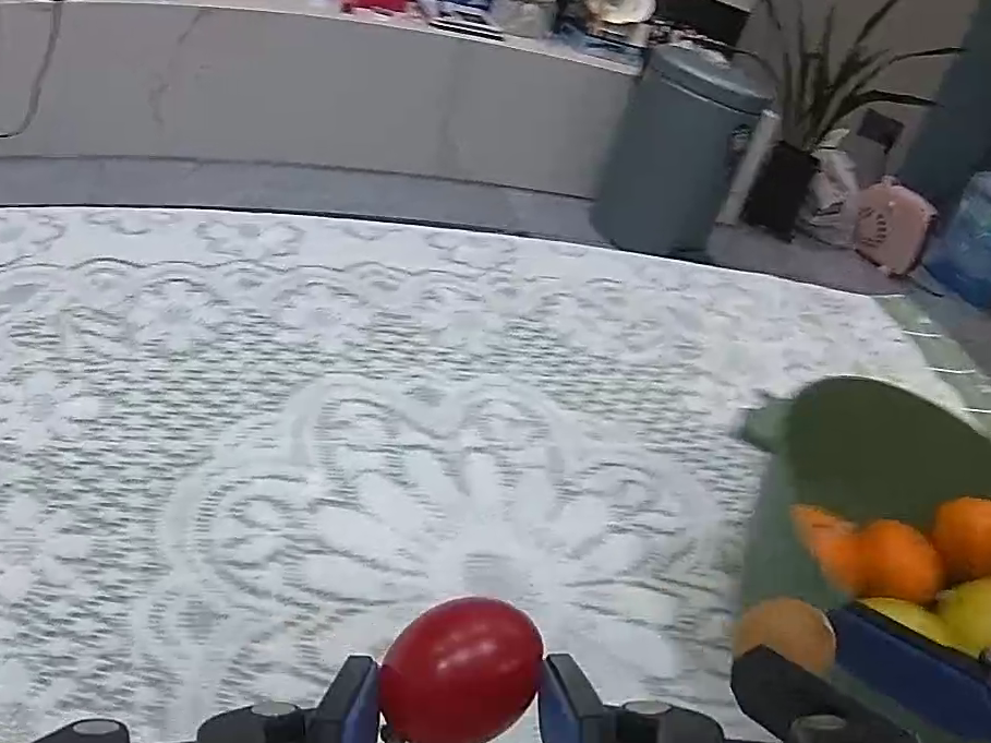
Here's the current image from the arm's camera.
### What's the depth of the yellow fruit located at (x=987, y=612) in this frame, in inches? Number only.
11.5

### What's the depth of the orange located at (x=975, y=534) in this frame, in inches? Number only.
12.6

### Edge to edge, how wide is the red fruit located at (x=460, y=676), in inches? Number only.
1.3

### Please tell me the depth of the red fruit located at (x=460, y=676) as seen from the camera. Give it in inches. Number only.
5.7

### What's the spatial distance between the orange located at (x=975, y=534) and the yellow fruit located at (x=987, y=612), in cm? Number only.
4.4

